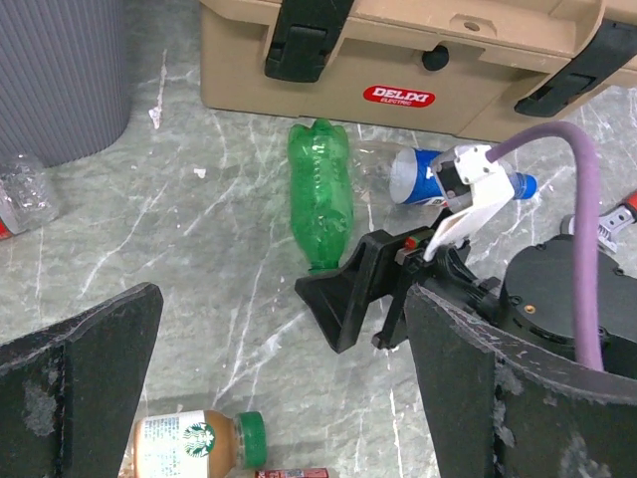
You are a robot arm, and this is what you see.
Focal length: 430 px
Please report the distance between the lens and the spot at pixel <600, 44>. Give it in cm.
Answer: 36.4cm
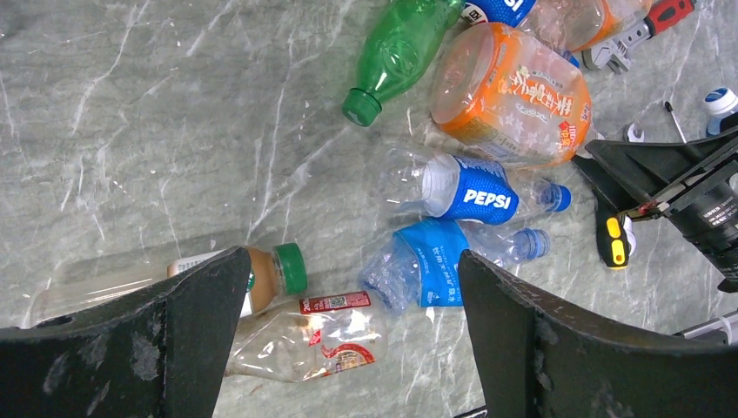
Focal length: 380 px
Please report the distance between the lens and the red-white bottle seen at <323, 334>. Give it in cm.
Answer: 28.4cm
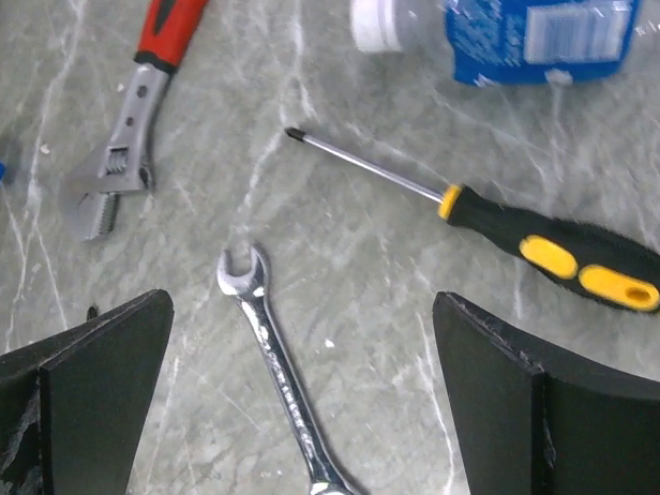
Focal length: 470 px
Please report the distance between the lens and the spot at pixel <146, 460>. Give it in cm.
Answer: 29.0cm
